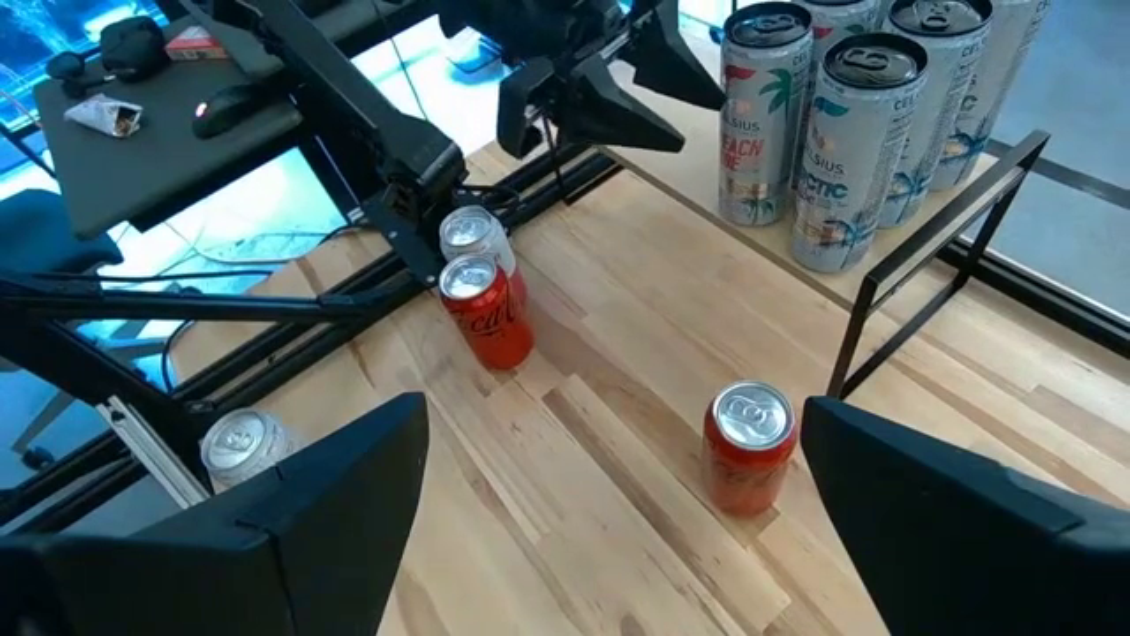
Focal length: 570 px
Query: right or left: where does the red can at (x=481, y=301) have to go to get to the tall silver printed beverage can at (x=873, y=69)?
Result: right
Query: which direction in depth does the red can at (x=481, y=301) travel to get to the tall silver printed beverage can at (x=873, y=69): farther from the camera or closer to it?
Result: closer
Query: Taking the red can at (x=481, y=301) as reference, does the black-topped can at (x=943, y=25) lie to the right or left of it in the picture?
Result: right
Query: Does the red can at (x=481, y=301) lie closer to the camera than the black-topped can at (x=943, y=25), or farther from it?
Result: farther
Query: In the robot's view, is the tall silver printed beverage can at (x=873, y=69) wider than 0.03 metres?
Result: Yes.
Query: Is the red can at (x=481, y=301) narrow enough to fit between fingers with a 0.1 metres opening?
Result: Yes.
Query: in the picture, is the tall silver printed beverage can at (x=873, y=69) down or up relative to the red can at (x=481, y=301)?
Result: up
Query: To get to the red can at (x=481, y=301), what vertical direction in the photo does the black-topped can at (x=943, y=25) need to move in?
Result: down
